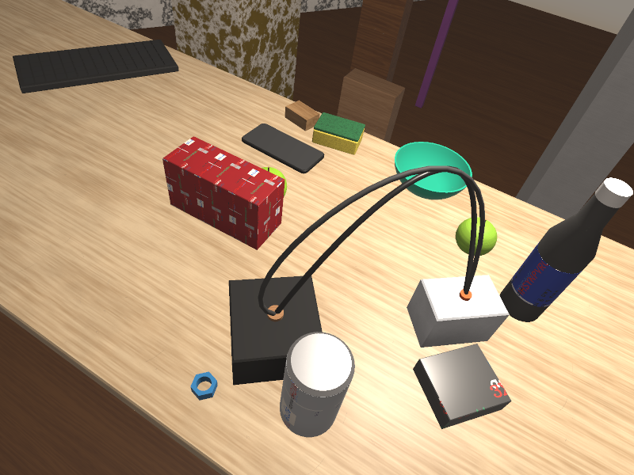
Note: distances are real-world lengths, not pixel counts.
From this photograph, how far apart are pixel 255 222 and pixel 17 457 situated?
1154 mm

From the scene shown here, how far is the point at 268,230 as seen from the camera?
0.656m

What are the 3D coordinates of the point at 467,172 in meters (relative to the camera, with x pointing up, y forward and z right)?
(0.113, 0.769, 0.265)

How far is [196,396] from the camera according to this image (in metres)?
0.498

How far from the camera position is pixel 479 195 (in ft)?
1.500

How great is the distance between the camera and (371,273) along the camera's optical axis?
64.9cm

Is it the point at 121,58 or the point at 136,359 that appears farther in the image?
the point at 121,58

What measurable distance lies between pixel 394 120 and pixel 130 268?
1.688 m

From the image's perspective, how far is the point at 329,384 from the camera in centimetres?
40.1

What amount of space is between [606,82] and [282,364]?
1.354 metres

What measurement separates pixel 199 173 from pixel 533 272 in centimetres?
46.6

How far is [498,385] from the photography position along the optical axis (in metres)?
0.521

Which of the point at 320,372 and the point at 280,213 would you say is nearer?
the point at 320,372

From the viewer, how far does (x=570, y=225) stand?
20.34 inches

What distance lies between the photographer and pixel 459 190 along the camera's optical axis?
726 mm

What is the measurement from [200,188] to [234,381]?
0.273 m

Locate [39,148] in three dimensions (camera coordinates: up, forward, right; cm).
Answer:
(15.1, 74.2, -47.1)

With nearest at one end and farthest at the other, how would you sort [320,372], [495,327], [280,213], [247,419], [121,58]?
[320,372] < [247,419] < [495,327] < [280,213] < [121,58]

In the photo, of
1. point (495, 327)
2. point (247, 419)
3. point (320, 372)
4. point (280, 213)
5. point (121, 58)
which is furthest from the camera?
point (121, 58)

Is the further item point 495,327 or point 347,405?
point 495,327

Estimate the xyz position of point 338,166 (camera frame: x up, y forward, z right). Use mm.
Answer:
(130, 806, 39)

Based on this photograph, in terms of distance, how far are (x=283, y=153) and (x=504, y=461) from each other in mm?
575

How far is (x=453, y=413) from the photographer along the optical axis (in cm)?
49.2
